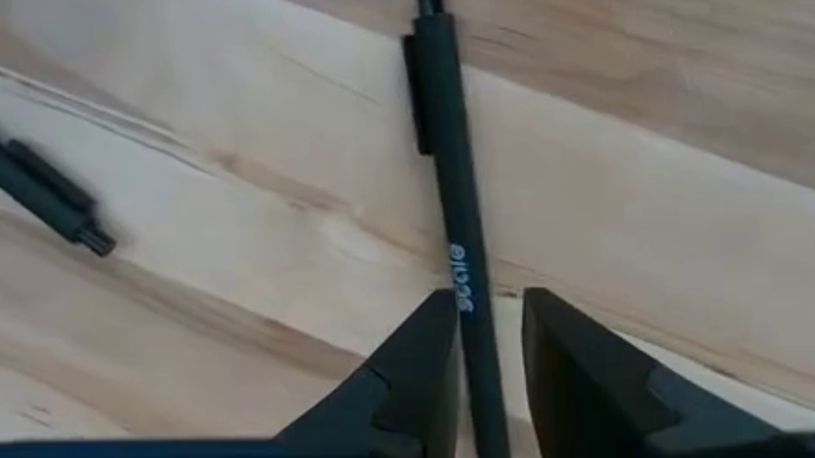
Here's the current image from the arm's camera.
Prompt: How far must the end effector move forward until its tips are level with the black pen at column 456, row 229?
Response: 1.9 inches

